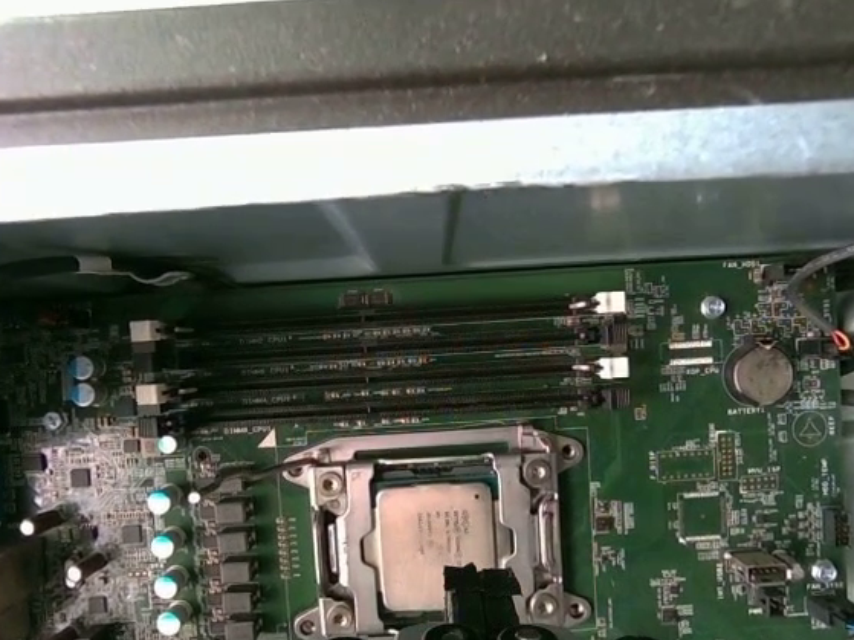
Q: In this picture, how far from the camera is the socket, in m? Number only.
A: 0.201
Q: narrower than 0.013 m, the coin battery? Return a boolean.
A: false
